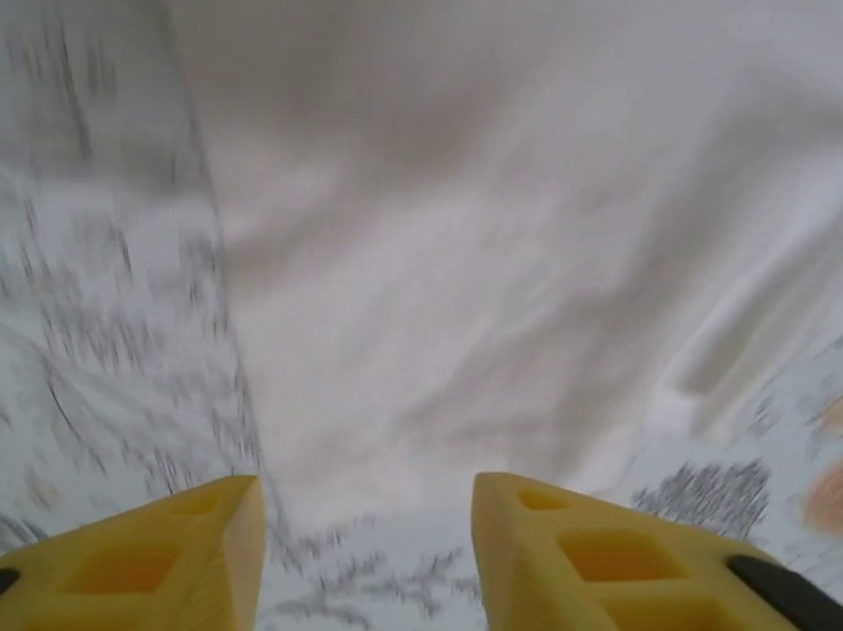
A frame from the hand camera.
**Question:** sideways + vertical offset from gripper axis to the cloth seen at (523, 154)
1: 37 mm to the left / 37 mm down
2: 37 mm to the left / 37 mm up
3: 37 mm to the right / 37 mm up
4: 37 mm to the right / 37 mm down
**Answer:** 3

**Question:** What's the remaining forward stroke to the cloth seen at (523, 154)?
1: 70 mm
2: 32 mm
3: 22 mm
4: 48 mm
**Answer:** 1

